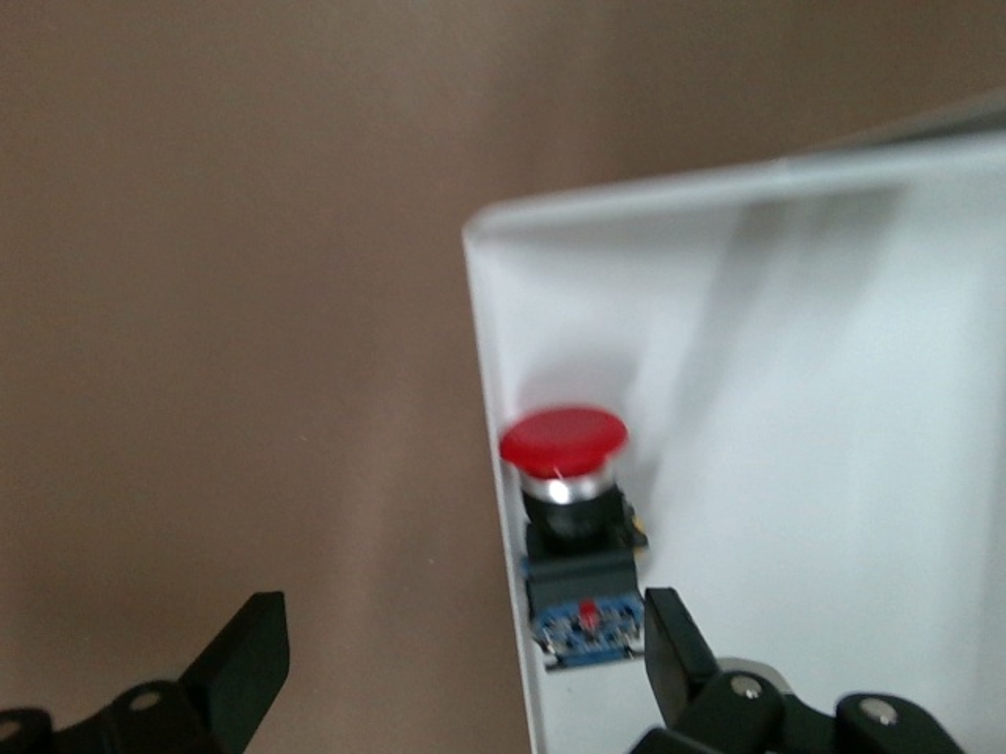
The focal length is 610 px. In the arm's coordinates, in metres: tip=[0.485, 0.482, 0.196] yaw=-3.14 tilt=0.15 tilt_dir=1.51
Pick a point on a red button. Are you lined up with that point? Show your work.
Red button: at (568, 440)
Where the gripper would land: (487, 395)
Offset right in the image ~ 0.029 m
Offset up in the image ~ 0.036 m, ignoring height (the point only appears below the landing spot because of the viewpoint)
Image right, in the arm's axes = (cos(yaw), sin(yaw)) = (cos(-3.14), sin(-3.14)) = (-1.000, -0.002)
Image up, in the arm's axes = (-sin(yaw), cos(yaw)) = (0.002, -1.000)
Move = offset right * image right + offset up * image up = 0.029 * (-1.000, -0.002) + 0.036 * (0.002, -1.000) = (-0.029, -0.036) m
New position = tip + move = (0.485, 0.482) + (-0.029, -0.036) = (0.456, 0.446) m
Length of the move = sqrt((-0.029)**2 + (-0.036)**2) = 0.046 m
Lined up (within 0.02 m)? 0.046 >= 0.02, so no
